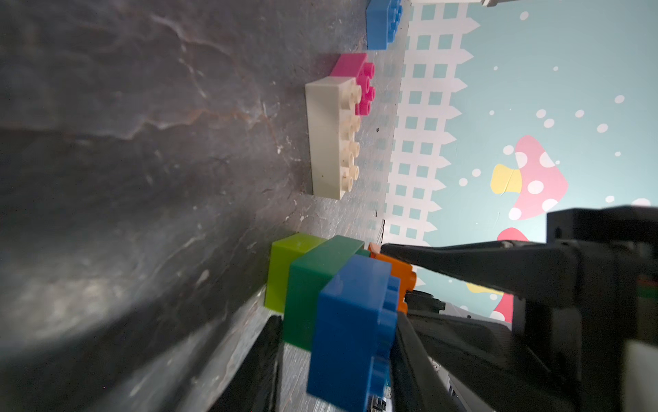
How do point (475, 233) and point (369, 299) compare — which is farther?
point (475, 233)

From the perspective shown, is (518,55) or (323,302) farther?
(518,55)

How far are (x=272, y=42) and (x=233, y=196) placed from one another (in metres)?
0.059

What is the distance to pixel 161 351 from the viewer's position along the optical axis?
65mm

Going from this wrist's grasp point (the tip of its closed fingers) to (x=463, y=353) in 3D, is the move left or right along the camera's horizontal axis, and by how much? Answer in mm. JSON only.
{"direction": "right", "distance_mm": 65}

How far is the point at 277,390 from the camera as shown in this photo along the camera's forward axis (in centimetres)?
8.4

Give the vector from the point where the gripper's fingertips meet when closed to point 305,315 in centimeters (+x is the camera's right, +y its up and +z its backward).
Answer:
(-1.1, 0.4, -0.3)

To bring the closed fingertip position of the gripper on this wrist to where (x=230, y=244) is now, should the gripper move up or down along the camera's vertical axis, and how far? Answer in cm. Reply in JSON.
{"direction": "up", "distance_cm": 3.5}

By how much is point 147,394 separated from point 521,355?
0.513ft

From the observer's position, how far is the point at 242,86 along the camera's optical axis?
0.079 m

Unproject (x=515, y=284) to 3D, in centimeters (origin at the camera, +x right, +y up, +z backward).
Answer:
(8.4, -3.6, -10.5)

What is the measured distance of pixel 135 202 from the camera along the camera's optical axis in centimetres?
5.3

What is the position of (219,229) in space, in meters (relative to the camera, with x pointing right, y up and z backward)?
(-0.039, -0.009, -0.079)

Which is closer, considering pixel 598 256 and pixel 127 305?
pixel 127 305

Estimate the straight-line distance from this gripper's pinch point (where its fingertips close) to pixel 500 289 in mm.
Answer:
82

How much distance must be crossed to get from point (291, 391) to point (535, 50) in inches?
28.56

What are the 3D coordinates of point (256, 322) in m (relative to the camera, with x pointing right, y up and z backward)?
(-0.037, -0.055, -0.110)

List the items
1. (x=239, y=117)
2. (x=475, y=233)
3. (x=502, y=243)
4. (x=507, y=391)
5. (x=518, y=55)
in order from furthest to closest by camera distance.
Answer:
(x=475, y=233)
(x=518, y=55)
(x=502, y=243)
(x=507, y=391)
(x=239, y=117)

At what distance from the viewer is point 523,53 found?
1.670ft

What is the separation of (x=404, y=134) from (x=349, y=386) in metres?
0.627

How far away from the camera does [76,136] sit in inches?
1.67

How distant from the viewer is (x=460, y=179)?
1.993ft

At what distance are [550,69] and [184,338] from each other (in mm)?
740

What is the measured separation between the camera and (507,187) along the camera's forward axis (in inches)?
22.67

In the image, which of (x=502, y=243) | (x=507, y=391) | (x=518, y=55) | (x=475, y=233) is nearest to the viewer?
(x=507, y=391)

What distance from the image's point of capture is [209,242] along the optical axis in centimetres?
7.6

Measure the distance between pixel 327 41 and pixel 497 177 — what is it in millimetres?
606
